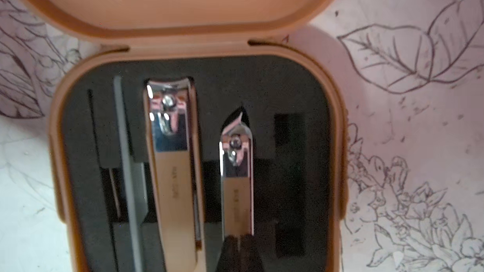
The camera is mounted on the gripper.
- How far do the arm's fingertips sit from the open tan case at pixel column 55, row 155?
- About 76mm
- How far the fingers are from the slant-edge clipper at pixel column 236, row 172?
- About 26mm
